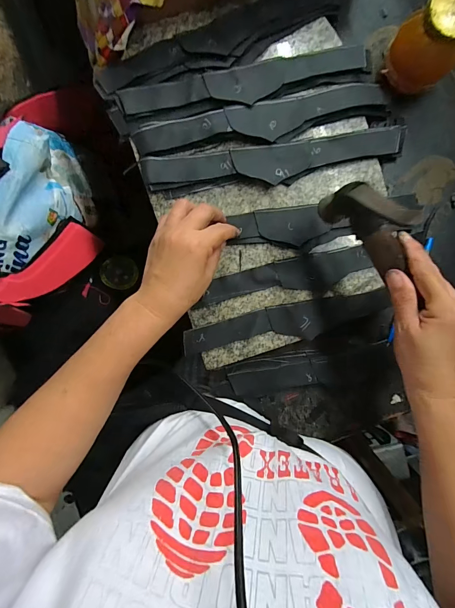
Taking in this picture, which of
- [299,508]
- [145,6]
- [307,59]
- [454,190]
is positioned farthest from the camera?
[454,190]

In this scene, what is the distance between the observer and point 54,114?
566 millimetres

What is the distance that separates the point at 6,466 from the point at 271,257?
32.5 cm

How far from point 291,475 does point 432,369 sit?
153 mm

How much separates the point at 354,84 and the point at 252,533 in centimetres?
46.3

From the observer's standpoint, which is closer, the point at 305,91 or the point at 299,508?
the point at 299,508

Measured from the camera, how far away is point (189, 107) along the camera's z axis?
1.218ft

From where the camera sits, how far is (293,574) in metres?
0.200

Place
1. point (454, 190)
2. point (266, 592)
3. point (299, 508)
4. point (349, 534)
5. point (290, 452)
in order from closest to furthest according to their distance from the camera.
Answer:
point (266, 592) → point (349, 534) → point (299, 508) → point (290, 452) → point (454, 190)

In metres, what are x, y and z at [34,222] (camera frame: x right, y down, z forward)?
(-0.288, -0.121, 0.484)

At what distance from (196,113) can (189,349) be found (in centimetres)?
27.3

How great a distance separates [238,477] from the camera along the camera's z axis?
0.219 meters

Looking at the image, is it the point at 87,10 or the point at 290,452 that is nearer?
the point at 290,452

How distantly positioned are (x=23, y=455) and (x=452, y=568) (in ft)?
1.237

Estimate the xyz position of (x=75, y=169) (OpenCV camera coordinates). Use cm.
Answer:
(-26.6, -23.4, 56.7)

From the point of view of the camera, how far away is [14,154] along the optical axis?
0.457m

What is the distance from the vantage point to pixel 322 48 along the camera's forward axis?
0.383 meters

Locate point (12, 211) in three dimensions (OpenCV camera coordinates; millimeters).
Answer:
(-304, -131, 459)

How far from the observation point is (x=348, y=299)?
0.393m

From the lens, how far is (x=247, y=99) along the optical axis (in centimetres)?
36.7

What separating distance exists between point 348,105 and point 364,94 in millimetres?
26

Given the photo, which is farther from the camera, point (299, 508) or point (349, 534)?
point (299, 508)

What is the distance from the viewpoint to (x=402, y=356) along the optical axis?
11.79 inches
